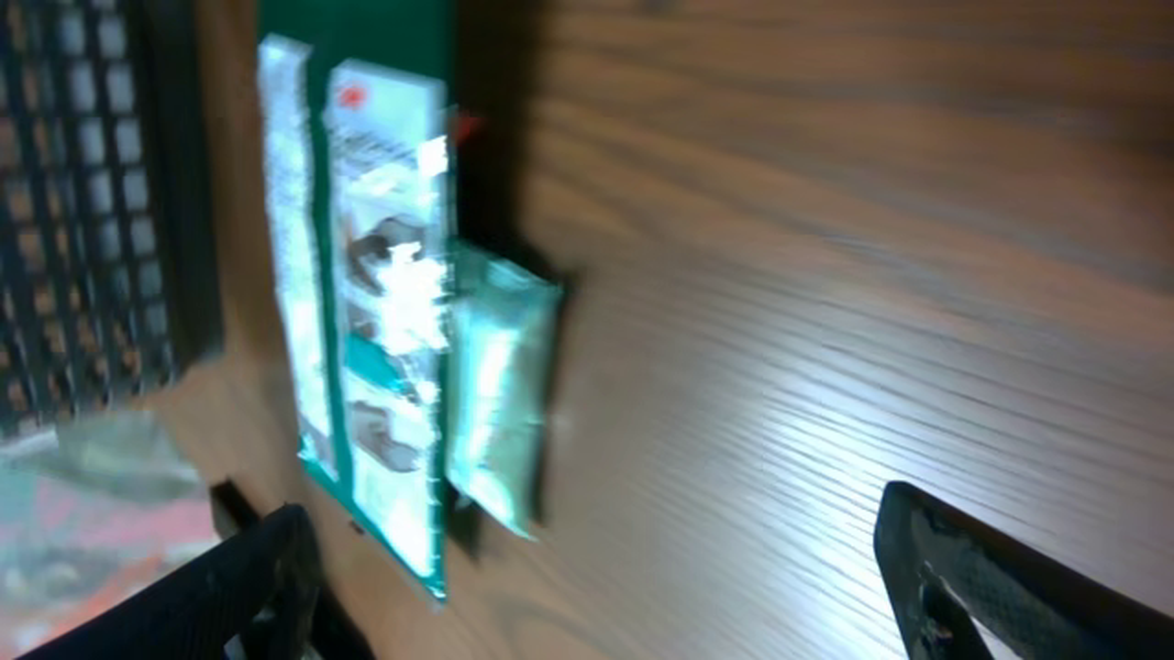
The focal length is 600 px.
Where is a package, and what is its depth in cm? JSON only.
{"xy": [507, 303], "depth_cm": 23.0}
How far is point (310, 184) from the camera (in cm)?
25.7
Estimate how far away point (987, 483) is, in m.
0.15
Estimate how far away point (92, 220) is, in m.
0.43
